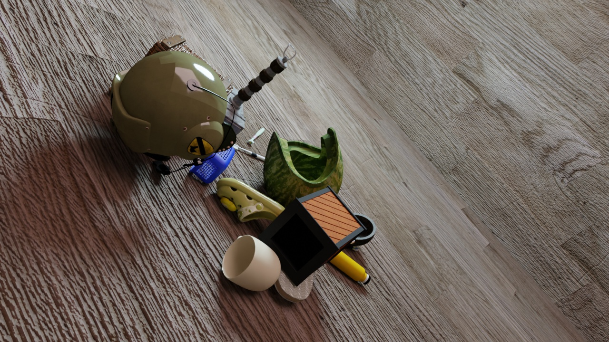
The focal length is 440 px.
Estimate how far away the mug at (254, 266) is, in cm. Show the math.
Opposite edges: (227, 249), (277, 280)
True size ≈ 12.3 cm
Apparent size = √((277 − 227)² + (280 − 249)²) = 59 px
Depth = focal length × true size ÷ apparent size = 440 × 12.3 ÷ 59 = 91.7 cm
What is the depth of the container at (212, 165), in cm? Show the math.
Opposite edges: (194, 175), (234, 148)
True size ≈ 11.9 cm
Apparent size = √((234 − 194)² + (175 − 148)²) = 48 px
Depth = focal length × true size ÷ apparent size = 440 × 11.9 ÷ 48 = 109.1 cm
